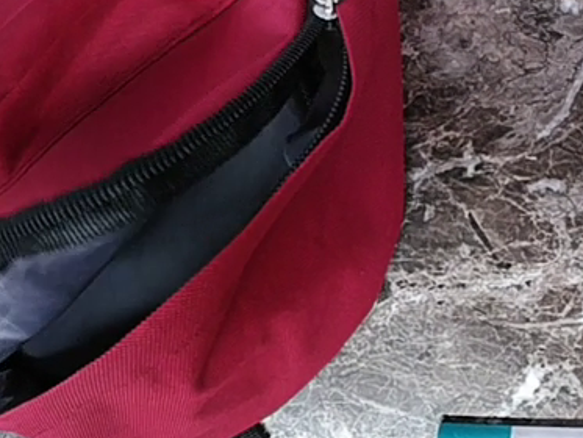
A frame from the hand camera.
1. Is the separation between point 554,290 and the camera under 30 centimetres? Write 1 for yes and 0 for no.
1
2. Is the separation between point 58,337 and the camera under 8 centimetres? Write 1 for yes and 0 for no.
0
3. Is the separation between point 178,16 and the camera under 40 centimetres? Write 1 for yes and 0 for no.
1
4. Is the separation between point 396,415 and the camera under 10 centimetres? Write 1 for yes and 0 for no.
0
5. Is the separation between point 363,247 and the camera under 10 centimetres? Write 1 for yes and 0 for no.
0
6. Is the separation between point 52,215 and the camera under 20 centimetres? Write 1 for yes and 0 for no.
1
